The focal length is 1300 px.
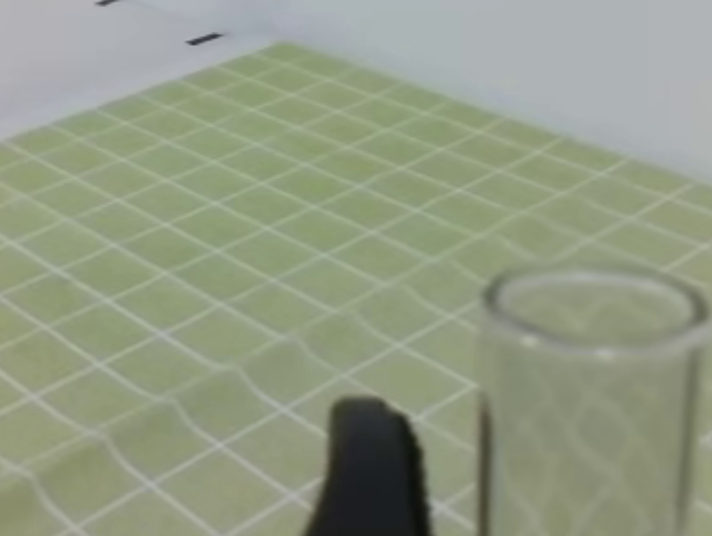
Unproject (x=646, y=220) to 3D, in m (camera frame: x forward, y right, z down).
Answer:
(0.776, 0.165, -0.028)

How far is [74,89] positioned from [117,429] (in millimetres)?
454

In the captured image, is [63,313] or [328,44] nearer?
[63,313]

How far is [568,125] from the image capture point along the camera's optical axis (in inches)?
34.85

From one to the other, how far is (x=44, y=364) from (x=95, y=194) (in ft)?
0.632

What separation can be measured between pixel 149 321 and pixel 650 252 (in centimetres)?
27.8

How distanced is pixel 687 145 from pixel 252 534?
1.402 ft

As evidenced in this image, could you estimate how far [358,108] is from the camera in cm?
92.1

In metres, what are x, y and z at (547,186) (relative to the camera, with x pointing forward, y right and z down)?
(0.813, 0.116, -0.050)

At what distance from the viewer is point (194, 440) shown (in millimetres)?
579

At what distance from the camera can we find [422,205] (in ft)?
2.592

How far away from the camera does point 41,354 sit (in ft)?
2.098

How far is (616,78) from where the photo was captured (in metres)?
0.848

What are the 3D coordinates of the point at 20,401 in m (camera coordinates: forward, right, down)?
(0.603, -0.157, 0.063)

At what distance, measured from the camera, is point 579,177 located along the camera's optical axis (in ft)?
2.709

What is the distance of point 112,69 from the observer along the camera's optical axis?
1019mm

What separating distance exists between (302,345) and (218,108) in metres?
0.318

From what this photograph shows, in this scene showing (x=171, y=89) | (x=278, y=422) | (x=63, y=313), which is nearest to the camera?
(x=278, y=422)

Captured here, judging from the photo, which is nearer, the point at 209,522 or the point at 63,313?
the point at 209,522

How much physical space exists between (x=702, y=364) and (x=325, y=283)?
0.640 feet

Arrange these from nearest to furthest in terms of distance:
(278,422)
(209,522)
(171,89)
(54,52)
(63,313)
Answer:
(209,522) → (278,422) → (63,313) → (171,89) → (54,52)

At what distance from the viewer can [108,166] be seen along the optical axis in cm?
83.4

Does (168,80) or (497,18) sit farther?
(168,80)
